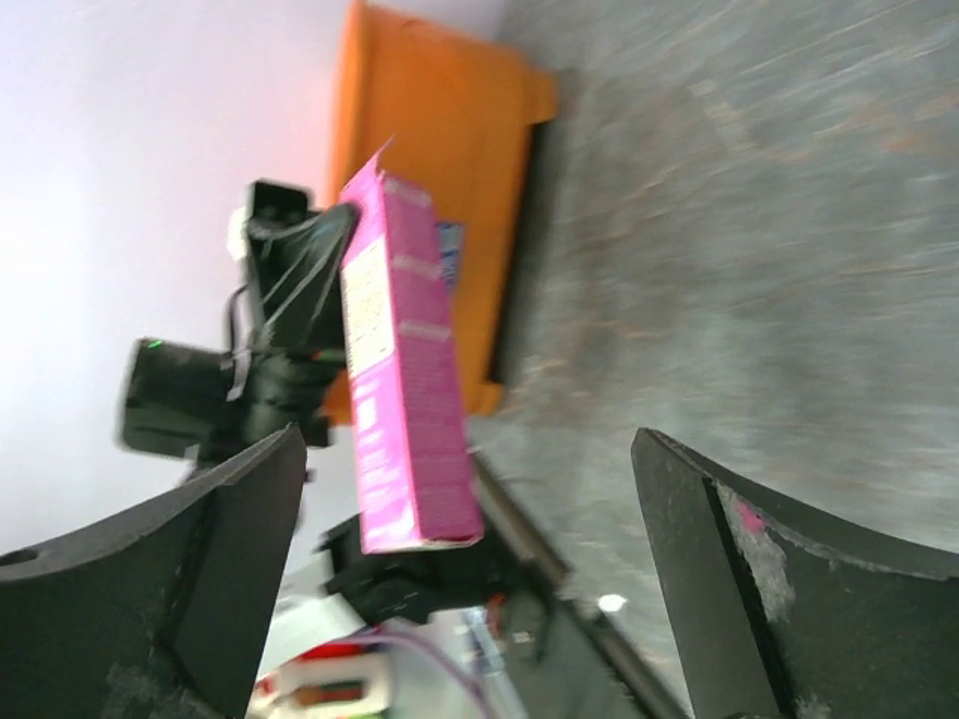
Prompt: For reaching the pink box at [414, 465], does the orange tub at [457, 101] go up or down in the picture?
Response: down

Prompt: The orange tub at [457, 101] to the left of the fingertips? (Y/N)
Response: Y

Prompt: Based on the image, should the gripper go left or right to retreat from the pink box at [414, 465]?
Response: right

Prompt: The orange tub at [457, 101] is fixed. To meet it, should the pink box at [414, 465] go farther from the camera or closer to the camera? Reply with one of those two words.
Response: farther

